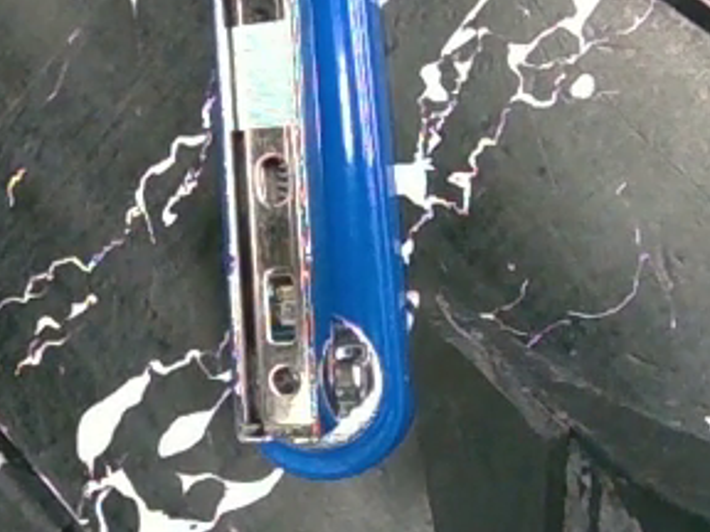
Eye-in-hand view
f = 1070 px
Q: What is the distance between the camera and the spot at (x=620, y=442) in cm? Round it. Spell it out.
A: ten centimetres
Q: How far into the scene is the spot at (x=161, y=183), counting from the camera in cm? Round it. Spell it out.
A: twenty-three centimetres
Q: In this image, which is closer: the spot at (x=94, y=257) or the spot at (x=314, y=146)?
A: the spot at (x=314, y=146)
Q: what depth is the spot at (x=526, y=136) at
Report lengths in cm. Round it. Spell it out.
A: twenty-two centimetres
Q: As seen in the photo, which lies farther from the camera: the spot at (x=442, y=375) or the spot at (x=109, y=20)?
A: the spot at (x=109, y=20)
Q: Judging from the image, how far is the spot at (x=161, y=183) from the spot at (x=442, y=375) in cm? Round it. Spell it out.
A: twelve centimetres
